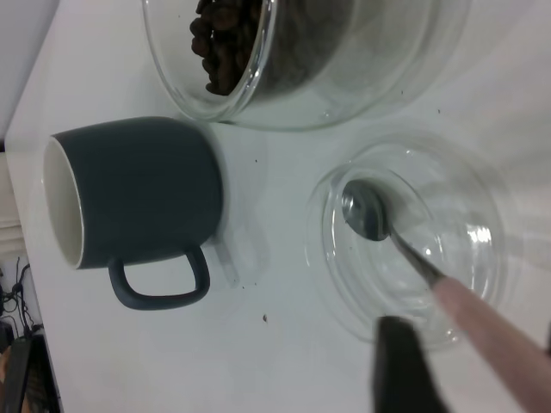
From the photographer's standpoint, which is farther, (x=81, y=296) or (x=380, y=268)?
(x=81, y=296)

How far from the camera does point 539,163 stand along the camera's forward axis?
0.172 metres

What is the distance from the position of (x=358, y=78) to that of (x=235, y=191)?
0.122 metres

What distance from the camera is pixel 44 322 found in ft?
2.827

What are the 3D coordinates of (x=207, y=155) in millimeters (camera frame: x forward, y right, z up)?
(329, -40, 35)

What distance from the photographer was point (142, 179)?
29.9 cm

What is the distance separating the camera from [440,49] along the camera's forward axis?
0.636ft

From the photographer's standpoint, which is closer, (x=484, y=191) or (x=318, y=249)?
(x=484, y=191)

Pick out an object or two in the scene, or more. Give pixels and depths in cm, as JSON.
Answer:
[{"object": "lid", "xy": [405, 297], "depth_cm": 22.8}]

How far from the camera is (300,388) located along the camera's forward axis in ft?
0.998

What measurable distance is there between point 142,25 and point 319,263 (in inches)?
9.25

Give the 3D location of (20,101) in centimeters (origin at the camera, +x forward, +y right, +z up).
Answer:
(73.7, -34.9, 15.2)

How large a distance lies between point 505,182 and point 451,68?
0.150 feet

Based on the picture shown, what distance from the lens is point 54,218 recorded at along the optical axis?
34.1 cm

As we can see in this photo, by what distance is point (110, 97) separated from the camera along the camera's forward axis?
0.462 m

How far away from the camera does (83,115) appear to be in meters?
0.529

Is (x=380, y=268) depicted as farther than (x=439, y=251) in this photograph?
Yes

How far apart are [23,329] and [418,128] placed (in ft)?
4.932
